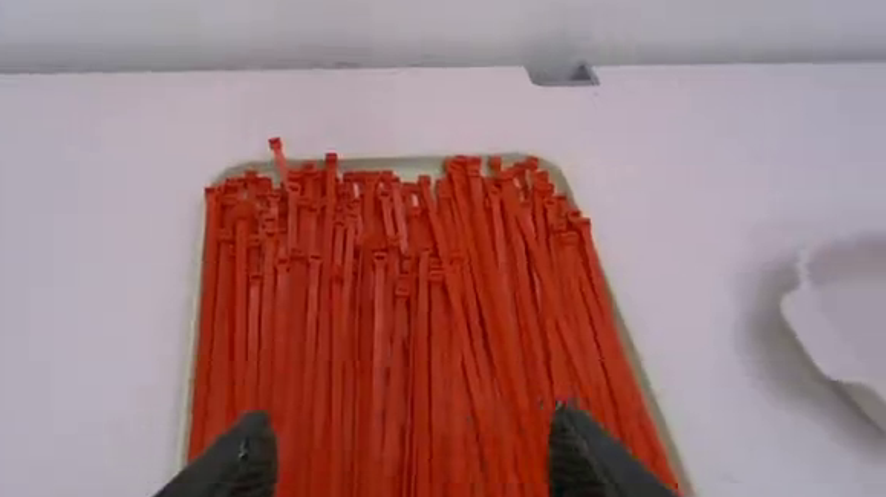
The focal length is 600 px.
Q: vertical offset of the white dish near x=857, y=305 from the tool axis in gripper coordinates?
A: Go 16.1 cm down.
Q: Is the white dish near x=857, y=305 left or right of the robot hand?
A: Right, that's it.
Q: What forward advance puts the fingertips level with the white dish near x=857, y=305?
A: 27.2 cm.
